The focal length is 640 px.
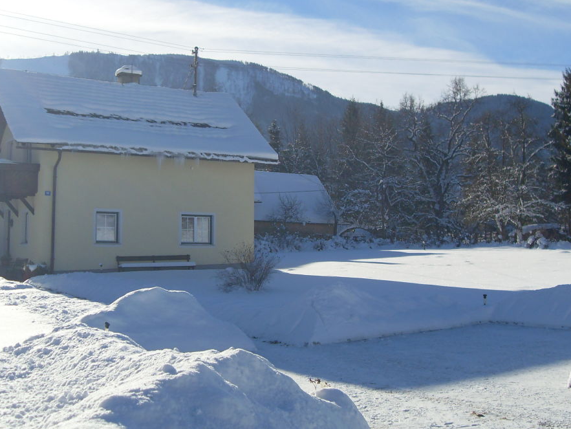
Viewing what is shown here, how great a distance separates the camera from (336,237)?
3629 centimetres

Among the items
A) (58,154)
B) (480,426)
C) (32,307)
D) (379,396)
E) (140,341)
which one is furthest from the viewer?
(58,154)

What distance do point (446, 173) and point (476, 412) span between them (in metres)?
37.1

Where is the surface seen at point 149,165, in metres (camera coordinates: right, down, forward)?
(-4.29, -1.54, 20.27)

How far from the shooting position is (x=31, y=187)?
64.0 ft

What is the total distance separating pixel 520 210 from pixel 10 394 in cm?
3059

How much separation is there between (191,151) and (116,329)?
11.8 meters

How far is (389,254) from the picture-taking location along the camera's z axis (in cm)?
2940

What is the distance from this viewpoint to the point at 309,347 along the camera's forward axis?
1013cm

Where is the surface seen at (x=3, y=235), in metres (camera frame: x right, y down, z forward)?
(-10.62, 0.77, 24.46)

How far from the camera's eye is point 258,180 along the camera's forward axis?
48.1 metres

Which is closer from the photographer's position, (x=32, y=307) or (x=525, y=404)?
(x=525, y=404)

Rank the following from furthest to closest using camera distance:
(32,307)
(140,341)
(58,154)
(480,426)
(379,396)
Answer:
(58,154)
(32,307)
(140,341)
(379,396)
(480,426)

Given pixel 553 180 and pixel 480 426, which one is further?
pixel 553 180

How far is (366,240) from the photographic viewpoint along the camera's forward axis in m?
37.3

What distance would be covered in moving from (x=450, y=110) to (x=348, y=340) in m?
34.2

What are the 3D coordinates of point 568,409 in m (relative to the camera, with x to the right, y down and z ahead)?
(2.83, 1.96, 6.33)

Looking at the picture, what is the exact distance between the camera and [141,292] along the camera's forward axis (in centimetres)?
1005

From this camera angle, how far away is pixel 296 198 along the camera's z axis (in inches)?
1791

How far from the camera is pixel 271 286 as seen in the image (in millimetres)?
16902

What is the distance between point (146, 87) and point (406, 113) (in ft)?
80.5

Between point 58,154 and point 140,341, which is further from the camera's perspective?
point 58,154

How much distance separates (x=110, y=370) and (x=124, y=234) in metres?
14.9
